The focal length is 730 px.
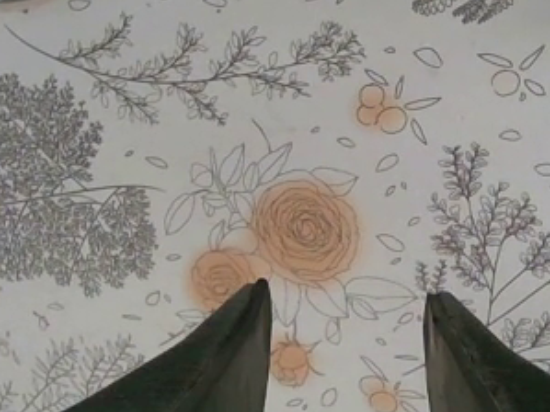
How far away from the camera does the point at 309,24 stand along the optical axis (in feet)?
0.739

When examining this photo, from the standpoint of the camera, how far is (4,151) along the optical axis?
0.956 feet

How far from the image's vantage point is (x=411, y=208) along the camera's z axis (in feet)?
0.767

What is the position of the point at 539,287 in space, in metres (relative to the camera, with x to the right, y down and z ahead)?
(0.086, 0.026, 0.226)

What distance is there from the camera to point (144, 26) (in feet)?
0.813

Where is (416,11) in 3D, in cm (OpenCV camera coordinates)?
(4.2, -5.7, 21.1)

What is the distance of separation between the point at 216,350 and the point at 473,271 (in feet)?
0.476

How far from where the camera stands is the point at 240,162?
25.2cm

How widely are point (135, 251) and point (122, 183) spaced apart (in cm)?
2.7

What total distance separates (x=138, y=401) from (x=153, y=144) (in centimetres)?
18.3

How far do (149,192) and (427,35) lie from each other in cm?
11.8

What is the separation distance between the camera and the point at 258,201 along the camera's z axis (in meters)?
0.255

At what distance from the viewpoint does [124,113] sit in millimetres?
264

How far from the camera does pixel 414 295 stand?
244 millimetres

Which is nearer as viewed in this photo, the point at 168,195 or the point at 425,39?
the point at 425,39

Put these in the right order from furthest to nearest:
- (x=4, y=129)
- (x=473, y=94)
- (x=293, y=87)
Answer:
(x=4, y=129) > (x=293, y=87) > (x=473, y=94)

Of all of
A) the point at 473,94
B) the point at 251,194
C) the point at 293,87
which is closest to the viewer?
the point at 473,94

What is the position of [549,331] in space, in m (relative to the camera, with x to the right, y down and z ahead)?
(0.090, 0.042, 0.230)

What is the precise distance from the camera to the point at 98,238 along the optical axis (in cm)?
28.9

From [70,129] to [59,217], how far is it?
0.125 feet

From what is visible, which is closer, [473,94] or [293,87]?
[473,94]

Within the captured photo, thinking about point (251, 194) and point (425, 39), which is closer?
point (425, 39)

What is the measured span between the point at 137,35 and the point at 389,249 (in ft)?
0.365
